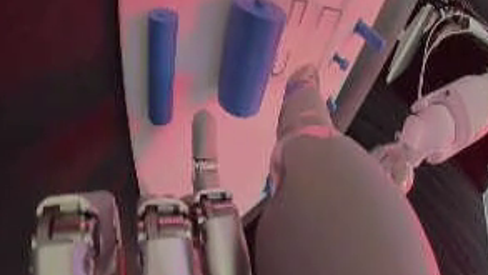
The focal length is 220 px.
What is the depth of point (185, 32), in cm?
11.5
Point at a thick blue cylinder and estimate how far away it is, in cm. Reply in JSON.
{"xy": [253, 54], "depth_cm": 12.3}
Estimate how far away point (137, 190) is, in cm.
16.7
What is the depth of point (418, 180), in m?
1.312
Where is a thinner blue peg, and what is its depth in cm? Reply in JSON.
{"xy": [162, 65], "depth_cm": 9.8}
